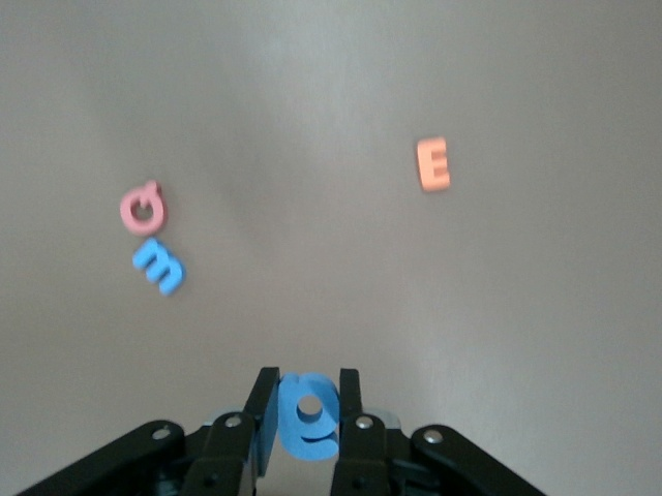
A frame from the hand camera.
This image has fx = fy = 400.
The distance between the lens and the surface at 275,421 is 149 millimetres.
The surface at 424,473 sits 105 millimetres from the camera.
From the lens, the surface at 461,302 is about 302 millimetres away.
